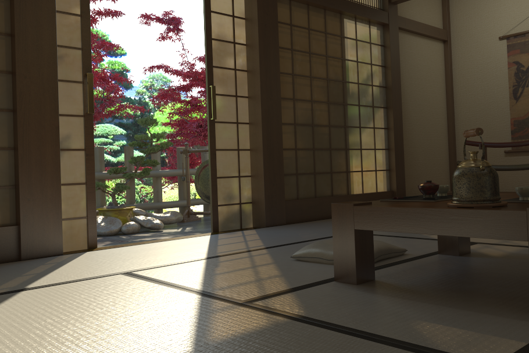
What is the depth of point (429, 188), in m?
2.43
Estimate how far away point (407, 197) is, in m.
2.56
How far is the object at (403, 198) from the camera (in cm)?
257.5
